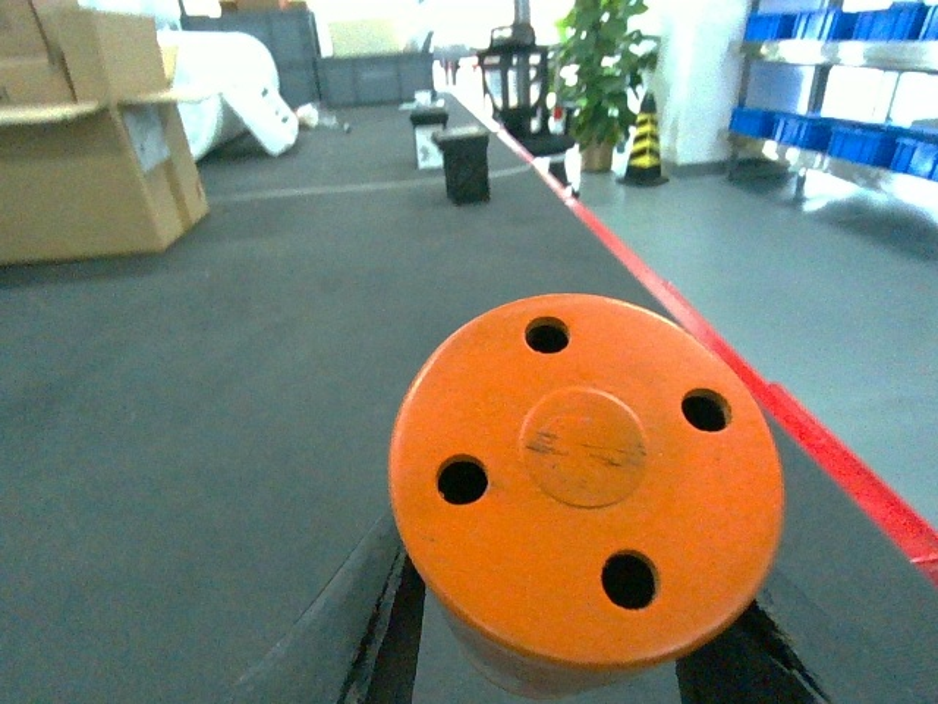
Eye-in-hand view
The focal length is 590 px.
<question>gripper aperture needed for the orange cap, in cm? Tell me briefly.</question>
<answer>The orange cap is roughly 4.3 cm across.</answer>
